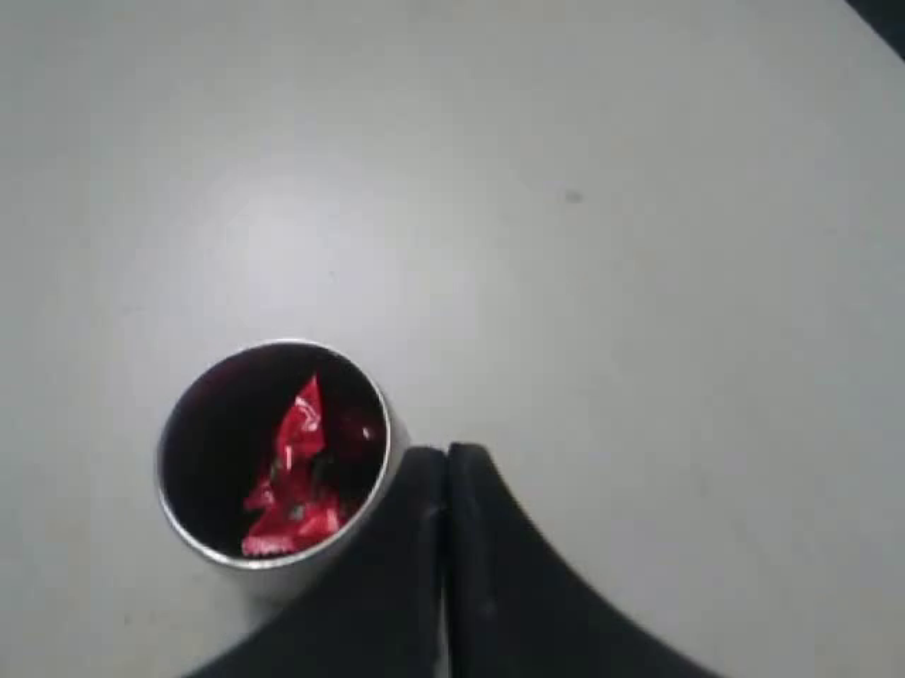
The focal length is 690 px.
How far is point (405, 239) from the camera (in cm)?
32.1
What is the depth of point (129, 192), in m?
0.338
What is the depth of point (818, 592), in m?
0.244
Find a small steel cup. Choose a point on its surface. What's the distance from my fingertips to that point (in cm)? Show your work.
Where the fingertips would meet: pixel (447, 494), depth ≈ 12.0 cm
Small steel cup: pixel (224, 420), depth ≈ 22.3 cm
Ahead = object depth - fingertip depth = 22.3 - 12.0 = 10.3 cm
Right of the fingertips ≈ -7.1 cm
Down from the fingertips ≈ 0.3 cm
Total distance = √(ahead² + right² + down²) = √(10.3² + (-7.1)² + 0.3²) = 12.5 cm
